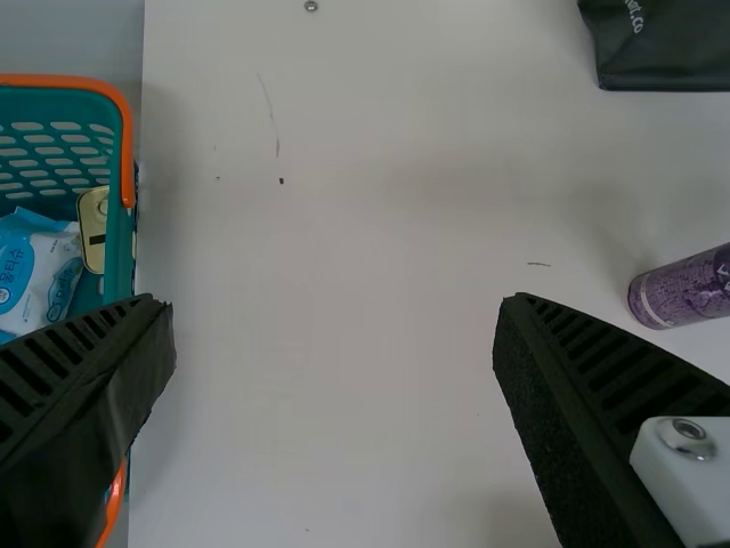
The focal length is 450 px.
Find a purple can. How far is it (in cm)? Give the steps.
Position in the image: (689, 292)
Endpoints: (675, 261), (695, 322)
Apparent size = √((695 − 675)² + (322 − 261)²) = 64 px
True size ≈ 5.3 cm
Depth = focal length × true size ÷ apparent size = 450 × 5.3 ÷ 64 = 37.3 cm
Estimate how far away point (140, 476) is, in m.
0.34
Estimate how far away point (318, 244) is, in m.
0.41
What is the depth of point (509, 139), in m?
0.46
